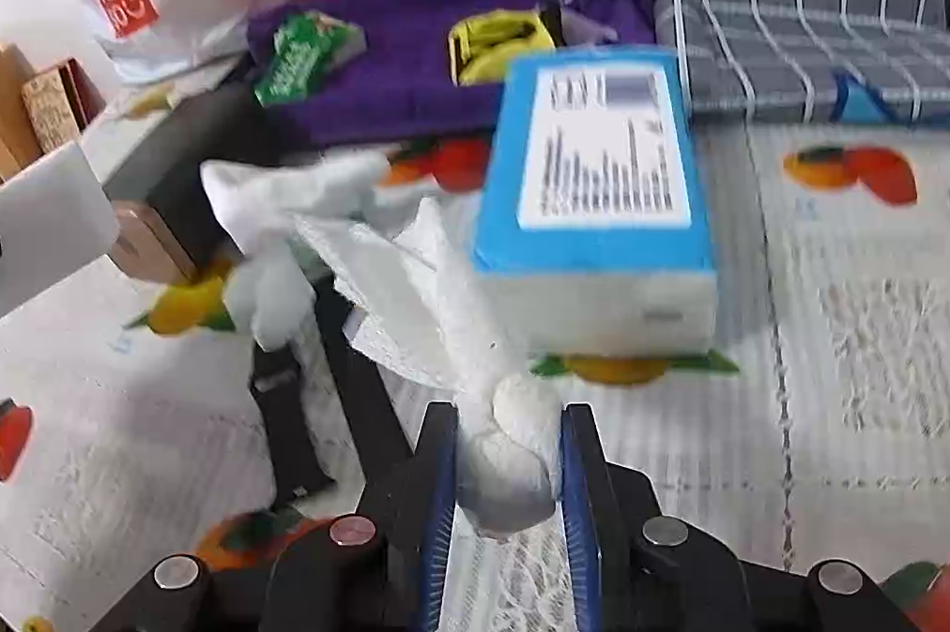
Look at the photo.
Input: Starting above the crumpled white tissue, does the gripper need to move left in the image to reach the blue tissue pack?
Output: no
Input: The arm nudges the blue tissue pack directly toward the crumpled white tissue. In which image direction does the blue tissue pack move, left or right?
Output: left
